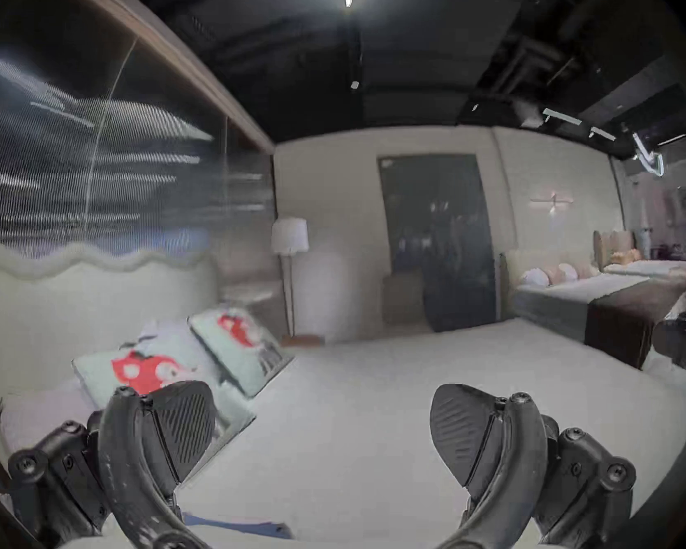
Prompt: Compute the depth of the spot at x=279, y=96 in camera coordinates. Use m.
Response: Estimated at 2.854 m.

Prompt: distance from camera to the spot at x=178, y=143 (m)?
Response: It's roughly 1.108 m from the lens.

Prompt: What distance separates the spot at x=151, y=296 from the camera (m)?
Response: About 0.839 m from the camera.

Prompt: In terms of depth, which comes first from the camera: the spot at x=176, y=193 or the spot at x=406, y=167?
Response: The spot at x=176, y=193 is closer.

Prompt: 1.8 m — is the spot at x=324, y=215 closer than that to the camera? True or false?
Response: false

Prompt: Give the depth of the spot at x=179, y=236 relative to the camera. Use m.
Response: 1.132 m or so.

